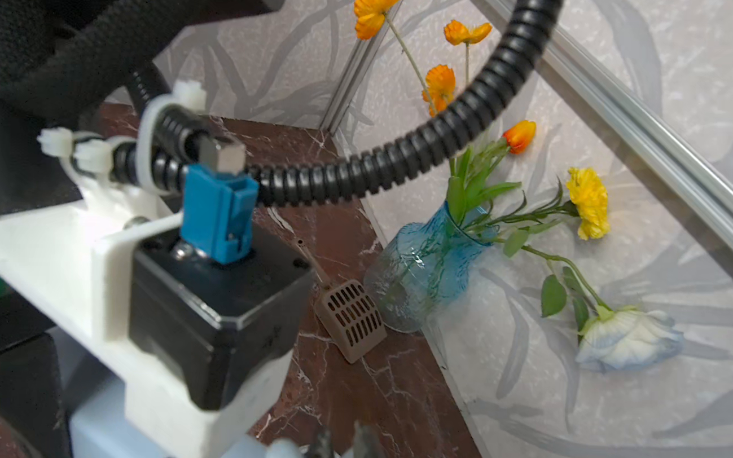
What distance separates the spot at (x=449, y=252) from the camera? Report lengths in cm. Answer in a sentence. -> The camera sees the spot at (x=449, y=252) at a depth of 51.5 cm.
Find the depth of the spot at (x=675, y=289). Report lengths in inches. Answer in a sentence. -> Looking through the camera, the spot at (x=675, y=289) is about 16.0 in away.
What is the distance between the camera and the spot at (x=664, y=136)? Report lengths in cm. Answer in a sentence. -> In this image, the depth of the spot at (x=664, y=136) is roughly 37.3 cm.
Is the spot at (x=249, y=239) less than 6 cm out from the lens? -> no
